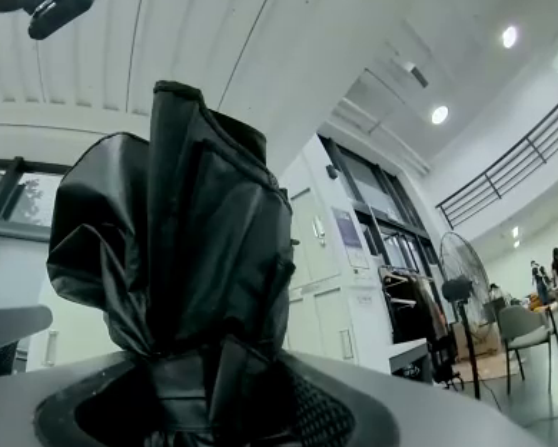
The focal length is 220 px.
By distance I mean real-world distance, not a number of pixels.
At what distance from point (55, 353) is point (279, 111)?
2069 millimetres

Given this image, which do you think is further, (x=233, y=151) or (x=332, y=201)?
(x=332, y=201)

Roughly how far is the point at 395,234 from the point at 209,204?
4.283 meters

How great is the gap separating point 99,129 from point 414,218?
18.895 ft

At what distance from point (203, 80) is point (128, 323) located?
1808 millimetres

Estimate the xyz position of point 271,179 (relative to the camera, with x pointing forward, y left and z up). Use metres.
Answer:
(0.103, 0.003, 0.021)

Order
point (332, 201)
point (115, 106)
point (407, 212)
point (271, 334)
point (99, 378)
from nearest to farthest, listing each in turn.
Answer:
point (99, 378) → point (271, 334) → point (115, 106) → point (332, 201) → point (407, 212)

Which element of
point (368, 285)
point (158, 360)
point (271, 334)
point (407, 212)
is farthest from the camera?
point (407, 212)

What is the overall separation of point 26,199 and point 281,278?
2.151m

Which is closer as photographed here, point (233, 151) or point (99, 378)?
point (99, 378)

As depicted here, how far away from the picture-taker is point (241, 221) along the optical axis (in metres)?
0.090

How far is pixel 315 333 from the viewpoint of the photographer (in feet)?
2.423

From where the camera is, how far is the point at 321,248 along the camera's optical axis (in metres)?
0.866

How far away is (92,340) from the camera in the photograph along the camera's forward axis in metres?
0.395

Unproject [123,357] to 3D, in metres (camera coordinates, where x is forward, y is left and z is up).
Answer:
(0.066, 0.064, -0.059)

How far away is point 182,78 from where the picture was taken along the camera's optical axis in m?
1.339

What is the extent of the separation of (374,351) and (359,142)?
4.569 meters

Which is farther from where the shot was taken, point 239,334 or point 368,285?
point 368,285

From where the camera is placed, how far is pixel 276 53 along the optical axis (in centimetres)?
138.8

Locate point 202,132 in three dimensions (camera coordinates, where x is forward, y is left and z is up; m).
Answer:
(0.081, 0.029, 0.038)

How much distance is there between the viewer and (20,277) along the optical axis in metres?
0.718

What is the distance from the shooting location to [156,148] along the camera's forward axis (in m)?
0.070

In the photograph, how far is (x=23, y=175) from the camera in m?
0.997
